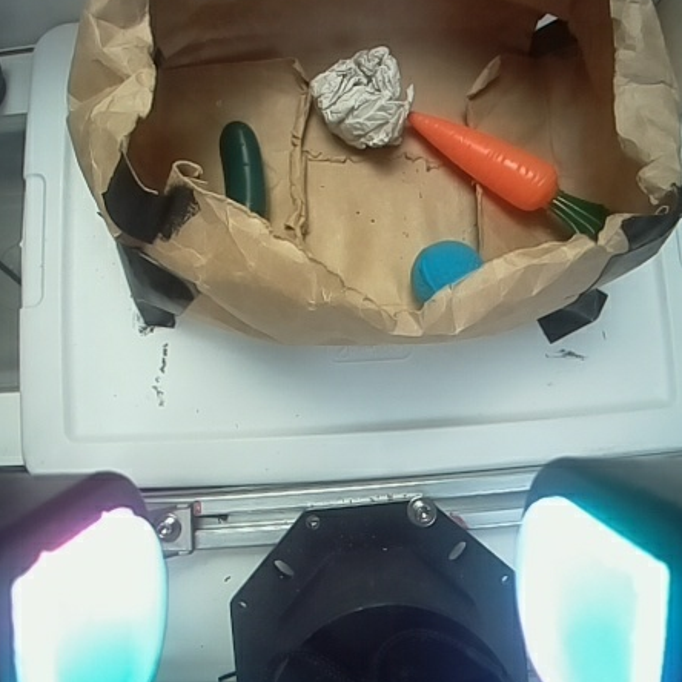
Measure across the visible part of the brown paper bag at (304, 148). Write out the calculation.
Physical span ≈ 22.5 cm
Edges: (76, 148), (679, 148)
Span in pixels = 679 - 76 = 603 px
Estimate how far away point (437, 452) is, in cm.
28.4
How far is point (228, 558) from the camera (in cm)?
28.4
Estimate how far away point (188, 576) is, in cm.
28.4
